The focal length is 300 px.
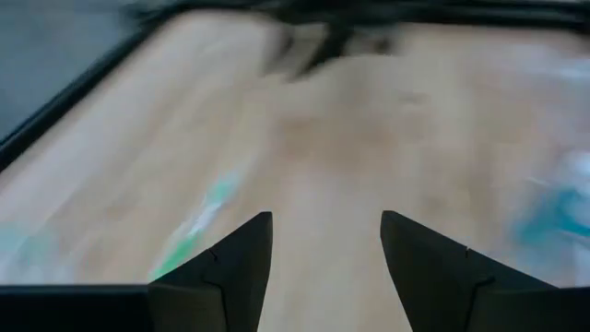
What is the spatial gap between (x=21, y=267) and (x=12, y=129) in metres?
0.207

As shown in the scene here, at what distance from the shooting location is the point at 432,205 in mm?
297

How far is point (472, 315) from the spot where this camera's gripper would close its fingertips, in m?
0.058

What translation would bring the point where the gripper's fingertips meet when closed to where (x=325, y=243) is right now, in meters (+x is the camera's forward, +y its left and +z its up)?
(0.168, -0.016, -0.050)

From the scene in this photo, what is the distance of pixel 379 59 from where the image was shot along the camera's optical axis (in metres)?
0.468

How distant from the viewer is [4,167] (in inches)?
14.27

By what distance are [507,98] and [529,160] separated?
0.361ft

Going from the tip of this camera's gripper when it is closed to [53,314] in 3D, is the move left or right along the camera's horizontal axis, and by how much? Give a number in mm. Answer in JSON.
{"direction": "left", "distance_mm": 40}

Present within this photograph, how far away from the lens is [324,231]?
0.937 ft

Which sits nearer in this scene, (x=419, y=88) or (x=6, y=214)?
(x=6, y=214)

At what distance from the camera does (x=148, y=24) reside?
56.4 cm

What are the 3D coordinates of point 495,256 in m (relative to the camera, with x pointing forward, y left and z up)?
(0.260, -0.174, -0.078)

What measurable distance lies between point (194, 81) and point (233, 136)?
14.6cm

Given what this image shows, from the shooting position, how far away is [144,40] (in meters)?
0.548

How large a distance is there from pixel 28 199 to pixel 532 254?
514 millimetres

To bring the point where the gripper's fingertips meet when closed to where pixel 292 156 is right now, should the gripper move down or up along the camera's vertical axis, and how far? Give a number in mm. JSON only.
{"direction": "up", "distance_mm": 34}

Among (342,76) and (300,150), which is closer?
(300,150)

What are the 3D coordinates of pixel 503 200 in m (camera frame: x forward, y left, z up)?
(0.296, -0.207, -0.032)

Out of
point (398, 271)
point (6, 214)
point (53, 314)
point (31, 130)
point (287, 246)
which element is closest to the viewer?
point (53, 314)

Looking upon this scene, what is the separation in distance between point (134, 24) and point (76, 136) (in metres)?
0.297

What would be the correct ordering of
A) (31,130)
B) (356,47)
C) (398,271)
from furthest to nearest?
(356,47) → (31,130) → (398,271)

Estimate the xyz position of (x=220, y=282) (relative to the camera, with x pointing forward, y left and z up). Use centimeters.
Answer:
(5.9, 1.5, -2.2)

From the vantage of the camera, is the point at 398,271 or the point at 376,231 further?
the point at 376,231

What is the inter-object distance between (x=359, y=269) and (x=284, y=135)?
18.5 centimetres

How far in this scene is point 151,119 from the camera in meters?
0.406

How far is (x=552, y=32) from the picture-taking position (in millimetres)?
490

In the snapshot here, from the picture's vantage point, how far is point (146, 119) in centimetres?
40.6
